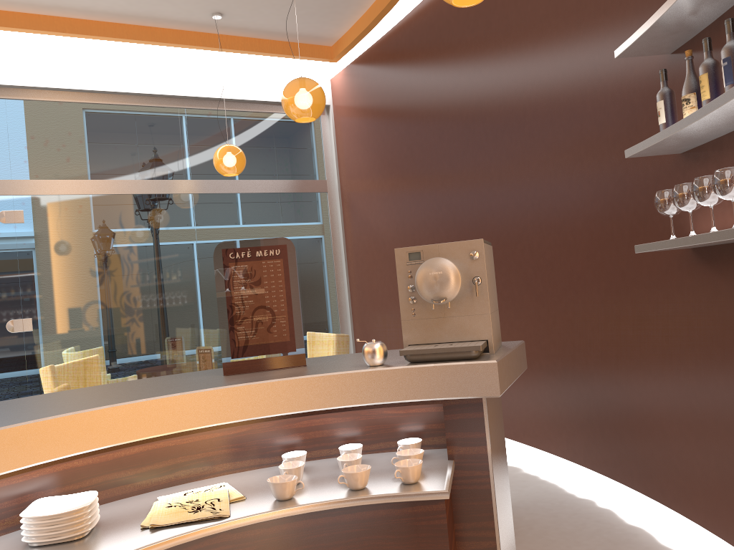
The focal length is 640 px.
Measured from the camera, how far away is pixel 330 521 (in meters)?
1.55

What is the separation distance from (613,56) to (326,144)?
4.44m

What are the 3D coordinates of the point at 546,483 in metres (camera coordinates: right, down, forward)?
(1.14, 1.32, 4.04)

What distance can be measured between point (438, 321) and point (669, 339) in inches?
66.3

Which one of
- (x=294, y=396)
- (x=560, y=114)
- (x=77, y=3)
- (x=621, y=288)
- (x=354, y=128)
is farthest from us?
(x=354, y=128)

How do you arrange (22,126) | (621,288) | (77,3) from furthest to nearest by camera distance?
(22,126)
(77,3)
(621,288)

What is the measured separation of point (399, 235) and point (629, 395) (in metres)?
3.17

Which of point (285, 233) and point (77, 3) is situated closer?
point (77, 3)

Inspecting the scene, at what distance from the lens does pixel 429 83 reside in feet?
18.2

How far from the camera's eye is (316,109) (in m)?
4.18

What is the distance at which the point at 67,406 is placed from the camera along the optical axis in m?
1.59

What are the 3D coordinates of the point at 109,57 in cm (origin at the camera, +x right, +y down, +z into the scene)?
(-253, -213, 623)

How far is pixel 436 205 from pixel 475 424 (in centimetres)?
395

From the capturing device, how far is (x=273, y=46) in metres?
6.58

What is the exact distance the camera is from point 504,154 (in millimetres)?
4579

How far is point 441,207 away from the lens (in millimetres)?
5501

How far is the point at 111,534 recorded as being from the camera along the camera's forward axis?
1.45 meters

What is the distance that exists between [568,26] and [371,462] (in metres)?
2.98

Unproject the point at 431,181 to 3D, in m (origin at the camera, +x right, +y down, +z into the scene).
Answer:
(0.57, -0.83, 5.63)

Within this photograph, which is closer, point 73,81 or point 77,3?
point 77,3

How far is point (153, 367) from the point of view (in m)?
6.32

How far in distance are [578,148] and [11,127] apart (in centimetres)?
505

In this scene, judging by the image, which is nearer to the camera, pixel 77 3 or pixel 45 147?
pixel 77 3
